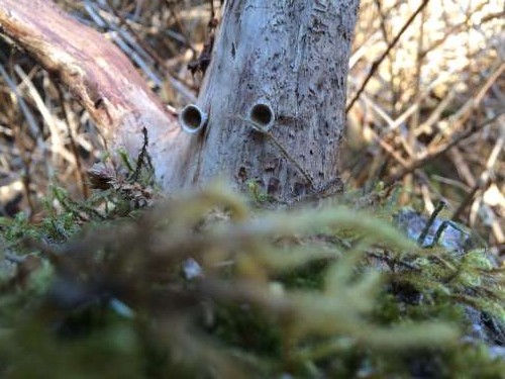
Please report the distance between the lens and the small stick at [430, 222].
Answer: around 17.4 centimeters
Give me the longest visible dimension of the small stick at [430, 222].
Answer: around 1.0 centimeters
